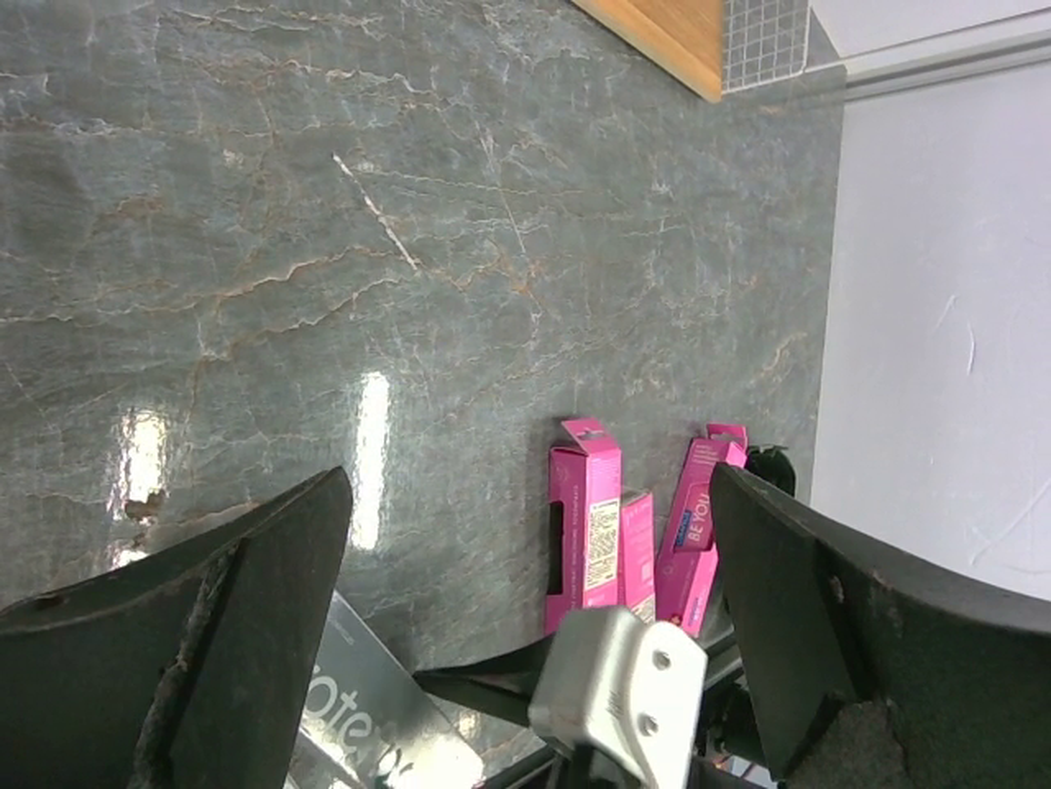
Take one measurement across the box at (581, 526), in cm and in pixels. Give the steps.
True span ≈ 4.3 cm
Edge pixels: (551, 526), (618, 527)
Span in the image = √((618 - 551)² + (527 - 526)²) = 67 px
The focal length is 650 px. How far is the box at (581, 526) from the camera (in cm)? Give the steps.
Depth = focal length × true span / span in the image = 650 × 4.3 / 67 = 41.7 cm
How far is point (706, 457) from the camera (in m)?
0.549
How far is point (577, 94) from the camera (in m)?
0.406
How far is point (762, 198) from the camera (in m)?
0.652
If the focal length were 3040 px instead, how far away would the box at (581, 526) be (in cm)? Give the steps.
Depth = focal length × true span / span in the image = 3040 × 4.3 / 67 = 195.1 cm
